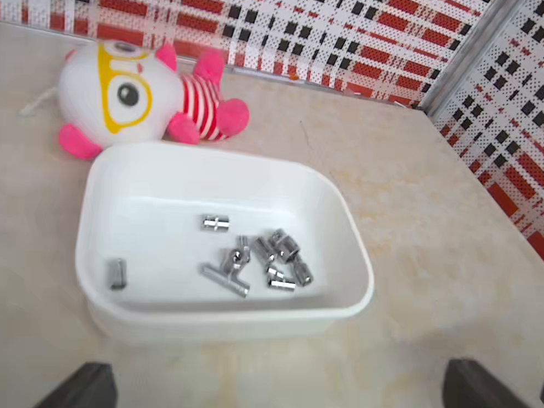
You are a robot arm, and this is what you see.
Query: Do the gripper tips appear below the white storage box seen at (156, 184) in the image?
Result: Yes.
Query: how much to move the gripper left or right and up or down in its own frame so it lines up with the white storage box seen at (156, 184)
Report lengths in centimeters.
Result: To center the white storage box seen at (156, 184) on the tool axis, the gripper moves 11.9 cm to the left and 9.0 cm down.
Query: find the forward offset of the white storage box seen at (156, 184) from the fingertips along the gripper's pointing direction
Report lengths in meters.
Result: Estimated 0.261 m.
